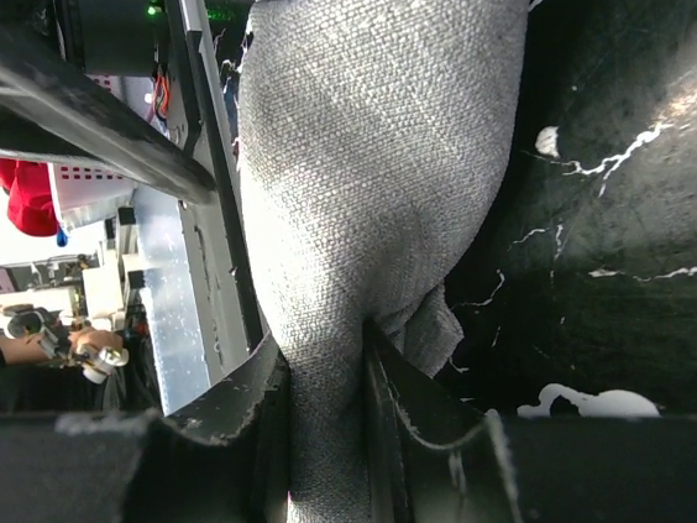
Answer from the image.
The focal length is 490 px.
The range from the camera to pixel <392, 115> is 10 centimetres.
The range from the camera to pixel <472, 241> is 12 centimetres.
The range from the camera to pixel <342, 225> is 10 centimetres.
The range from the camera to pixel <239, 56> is 26 centimetres.
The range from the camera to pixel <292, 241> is 10 centimetres.
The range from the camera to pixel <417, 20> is 9 centimetres.
